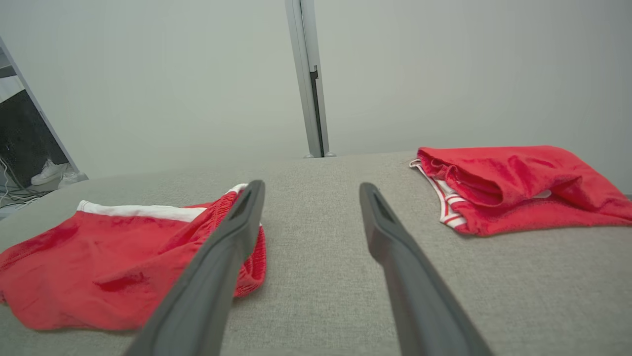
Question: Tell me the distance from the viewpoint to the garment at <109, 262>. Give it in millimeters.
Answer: Approximately 246 mm

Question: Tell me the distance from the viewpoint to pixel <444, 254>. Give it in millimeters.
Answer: Approximately 222 mm

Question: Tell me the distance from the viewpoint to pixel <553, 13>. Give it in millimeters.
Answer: Approximately 502 mm

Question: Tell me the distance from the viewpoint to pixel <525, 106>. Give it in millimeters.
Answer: Approximately 603 mm

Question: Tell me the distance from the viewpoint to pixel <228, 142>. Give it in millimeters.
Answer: Approximately 773 mm

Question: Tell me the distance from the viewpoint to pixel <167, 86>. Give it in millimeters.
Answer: Approximately 708 mm

